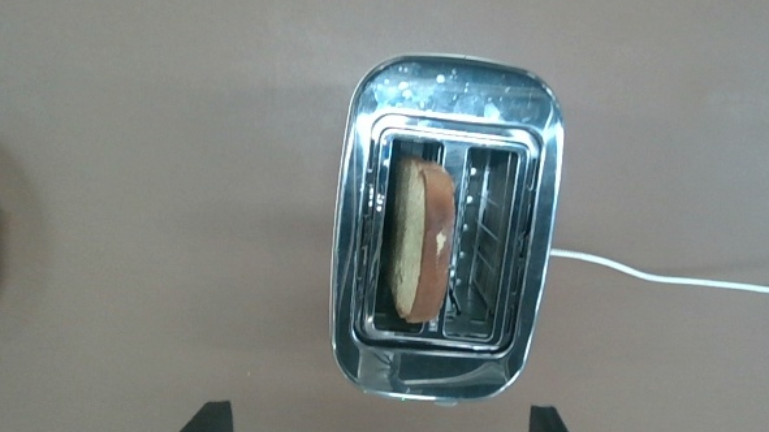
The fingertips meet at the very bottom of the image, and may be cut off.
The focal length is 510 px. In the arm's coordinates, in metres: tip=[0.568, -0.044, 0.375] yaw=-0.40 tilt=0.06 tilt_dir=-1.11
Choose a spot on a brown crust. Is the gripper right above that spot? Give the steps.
Brown crust: pixel (432, 286)
Spot straight below the gripper: (390, 275)
Gap right in the picture ≈ 0.027 m
Gap up in the picture ≈ 0.004 m
Picture right, in the arm's axes = (cos(yaw), sin(yaw)) = (cos(-0.40), sin(-0.40)) = (0.921, -0.389)
Picture up, in the arm's axes = (-sin(yaw), cos(yaw)) = (0.389, 0.921)
Move = gap right × picture right + gap up × picture up = 0.027 × (0.921, -0.389) + 0.004 × (0.389, 0.921) = (0.026, -0.007) m
Target = tip + move = (0.568, -0.044) + (0.026, -0.007) = (0.594, -0.051) m
Length of the move = √(0.026² + (-0.007)²) = 0.027 m
Lined up (within 0.02 m)? 0.027 ≥ 0.02, so no
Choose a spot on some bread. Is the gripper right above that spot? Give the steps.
Bread: pixel (423, 199)
Spot straight below the gripper: (390, 275)
Gap right in the picture ≈ 0.021 m
Gap up in the picture ≈ 0.058 m
Picture right, in the arm's axes = (cos(yaw), sin(yaw)) = (cos(-0.40), sin(-0.40)) = (0.921, -0.389)
Picture up, in the arm's axes = (-sin(yaw), cos(yaw)) = (0.389, 0.921)
Move = gap right × picture right + gap up × picture up = 0.021 × (0.921, -0.389) + 0.058 × (0.389, 0.921) = (0.042, 0.045) m
Target = tip + move = (0.568, -0.044) + (0.042, 0.045) = (0.610, 0.001) m
Length of the move = √(0.042² + 0.045²) = 0.062 m
Lined up (within 0.02 m)? 0.062 ≥ 0.02, so no
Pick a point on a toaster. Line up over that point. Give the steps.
Toaster: pixel (478, 117)
Spot straight below the gripper: (390, 275)
Gap right in the picture ≈ 0.061 m
Gap up in the picture ≈ 0.109 m
Picture right, in the arm's axes = (cos(yaw), sin(yaw)) = (cos(-0.40), sin(-0.40)) = (0.921, -0.389)
Picture up, in the arm's axes = (-sin(yaw), cos(yaw)) = (0.389, 0.921)
Move = gap right × picture right + gap up × picture up = 0.061 × (0.921, -0.389) + 0.109 × (0.389, 0.921) = (0.099, 0.077) m
Target = tip + move = (0.568, -0.044) + (0.099, 0.077) = (0.667, 0.033) m
Length of the move = √(0.099² + 0.077²) = 0.125 m
Lined up before moving (within 0.02 m)? 0.125 ≥ 0.02, so no
